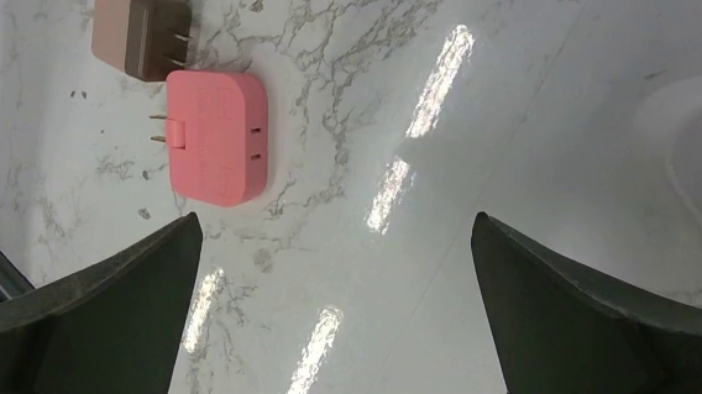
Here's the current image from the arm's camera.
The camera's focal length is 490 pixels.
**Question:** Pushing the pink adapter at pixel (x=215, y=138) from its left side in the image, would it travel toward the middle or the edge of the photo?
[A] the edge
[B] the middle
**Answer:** [B]

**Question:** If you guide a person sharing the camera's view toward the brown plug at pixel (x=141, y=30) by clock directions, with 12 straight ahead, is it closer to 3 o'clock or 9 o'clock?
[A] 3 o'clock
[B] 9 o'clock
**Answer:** [B]

